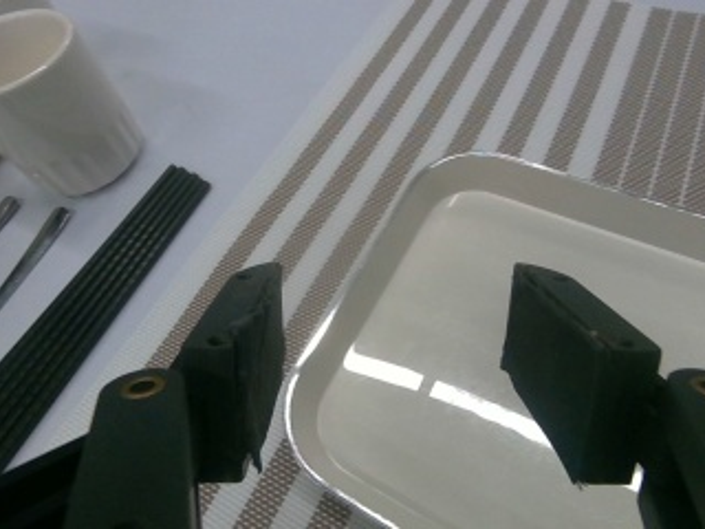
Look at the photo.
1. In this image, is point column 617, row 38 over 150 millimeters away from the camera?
yes
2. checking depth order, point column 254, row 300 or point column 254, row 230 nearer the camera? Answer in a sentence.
Out of point column 254, row 300 and point column 254, row 230, closest to the camera is point column 254, row 300.
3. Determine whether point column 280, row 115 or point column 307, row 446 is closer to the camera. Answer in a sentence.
Between point column 280, row 115 and point column 307, row 446, the lens is nearest to point column 307, row 446.
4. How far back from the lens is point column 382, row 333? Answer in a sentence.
From the viewpoint of this photo, point column 382, row 333 is 192 millimeters away.
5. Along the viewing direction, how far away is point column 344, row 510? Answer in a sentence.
In this image, the depth of point column 344, row 510 is roughly 161 millimeters.
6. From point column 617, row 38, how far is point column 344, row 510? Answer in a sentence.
The distance separating point column 617, row 38 and point column 344, row 510 is roughly 281 millimeters.
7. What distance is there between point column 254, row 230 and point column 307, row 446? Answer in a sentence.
A string stretched from point column 254, row 230 to point column 307, row 446 would measure 105 millimeters.
